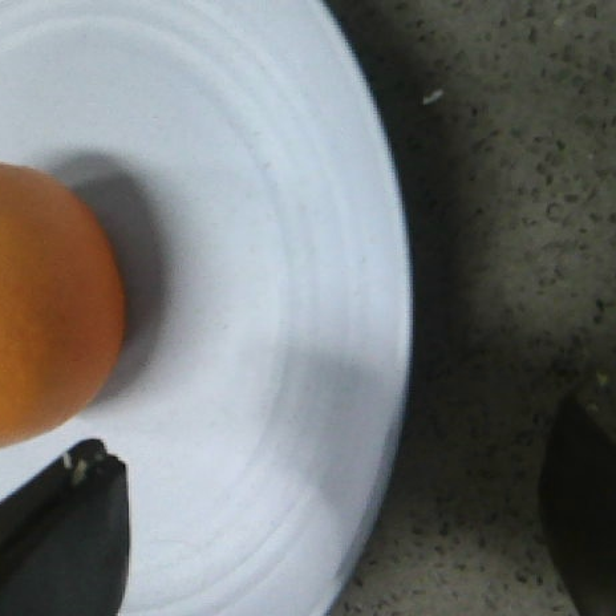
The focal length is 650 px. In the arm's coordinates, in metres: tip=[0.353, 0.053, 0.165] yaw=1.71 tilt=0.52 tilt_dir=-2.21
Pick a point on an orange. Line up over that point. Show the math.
Orange: pixel (11, 306)
Spot straight below the gripper: (371, 455)
Error right in the picture ≈ -0.072 m
Error up in the picture ≈ 0.033 m
Picture right, in the arm's axes = (cos(yaw), sin(yaw)) = (cos(1.71), sin(1.71)) = (-0.139, 0.990)
Picture up, in the arm's axes = (-sin(yaw), cos(yaw)) = (-0.990, -0.139)
Move = error right × picture right + error up × picture up = -0.072 × (-0.139, 0.990) + 0.033 × (-0.990, -0.139) = (-0.023, -0.076) m
New position = tip + move = (0.353, 0.053) + (-0.023, -0.076) = (0.330, -0.023) m
Distance to move = √((-0.023)² + (-0.076)²) = 0.079 m
Lined up before moving (within 0.02 m)? 0.079 ≥ 0.02, so no
